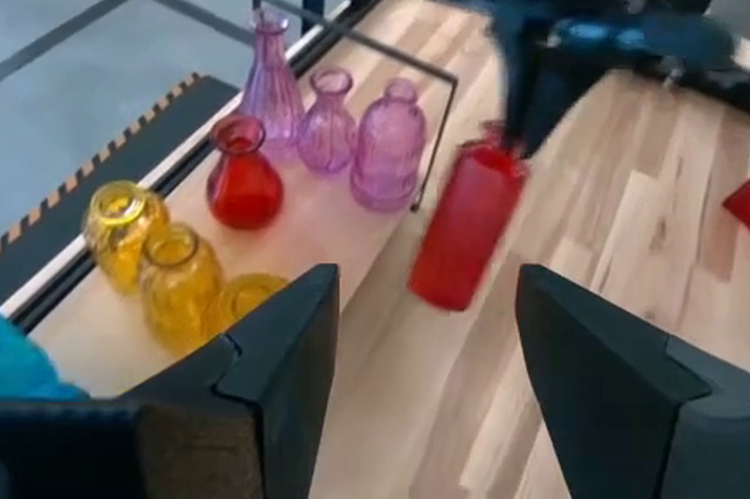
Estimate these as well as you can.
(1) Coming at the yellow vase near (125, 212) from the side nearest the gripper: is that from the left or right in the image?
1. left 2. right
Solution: 2. right
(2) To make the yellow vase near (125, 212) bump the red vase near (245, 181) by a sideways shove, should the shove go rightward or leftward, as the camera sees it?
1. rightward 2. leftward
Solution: 1. rightward
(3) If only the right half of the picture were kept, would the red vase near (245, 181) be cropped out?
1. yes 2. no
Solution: 1. yes
